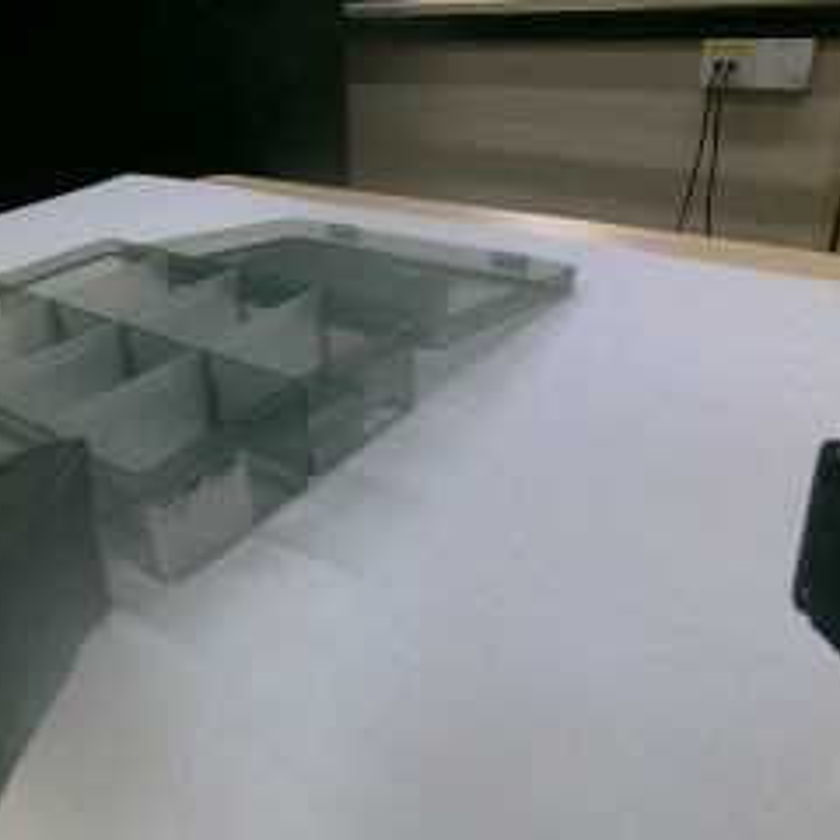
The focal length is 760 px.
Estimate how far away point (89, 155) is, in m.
0.97
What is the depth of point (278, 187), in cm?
70.3
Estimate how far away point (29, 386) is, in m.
0.27
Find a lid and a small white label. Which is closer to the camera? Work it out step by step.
Lid: pixel (456, 288), depth ≈ 40.2 cm
Small white label: pixel (201, 516), depth ≈ 22.0 cm
Depths: 22.0 < 40.2
Closer to the camera: small white label
